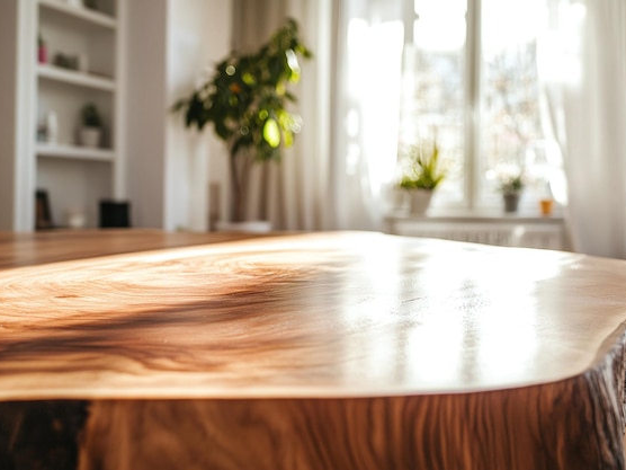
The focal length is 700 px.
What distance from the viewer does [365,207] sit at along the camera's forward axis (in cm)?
433

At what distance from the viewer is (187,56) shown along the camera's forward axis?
4257 millimetres

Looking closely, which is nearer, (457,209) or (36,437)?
(36,437)

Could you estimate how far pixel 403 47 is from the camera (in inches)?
171

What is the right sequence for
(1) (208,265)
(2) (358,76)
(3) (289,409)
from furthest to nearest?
(2) (358,76) → (1) (208,265) → (3) (289,409)

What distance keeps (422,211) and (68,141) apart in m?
2.20

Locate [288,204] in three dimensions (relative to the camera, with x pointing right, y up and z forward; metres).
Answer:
(-0.16, 0.20, 4.60)

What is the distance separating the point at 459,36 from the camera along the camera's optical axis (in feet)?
15.0

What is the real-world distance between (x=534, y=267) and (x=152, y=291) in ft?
1.76

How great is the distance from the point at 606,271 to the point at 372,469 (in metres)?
0.71

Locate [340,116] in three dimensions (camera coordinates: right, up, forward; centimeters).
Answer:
(17, 74, 433)

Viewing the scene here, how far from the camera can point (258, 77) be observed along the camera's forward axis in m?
4.17

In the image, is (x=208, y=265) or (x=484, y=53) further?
(x=484, y=53)

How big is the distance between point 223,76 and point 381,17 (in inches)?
42.9

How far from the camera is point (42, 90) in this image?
13.5 feet

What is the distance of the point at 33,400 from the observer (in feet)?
1.04

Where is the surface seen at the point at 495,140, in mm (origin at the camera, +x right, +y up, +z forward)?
(1200, 620, 4544)

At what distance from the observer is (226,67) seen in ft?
13.5

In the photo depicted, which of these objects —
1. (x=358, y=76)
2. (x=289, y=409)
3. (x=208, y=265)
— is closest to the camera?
(x=289, y=409)

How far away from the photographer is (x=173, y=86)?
4129 mm

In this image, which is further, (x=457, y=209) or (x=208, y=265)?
(x=457, y=209)

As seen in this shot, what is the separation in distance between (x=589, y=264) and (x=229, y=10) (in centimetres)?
414

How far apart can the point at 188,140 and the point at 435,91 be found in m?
1.64
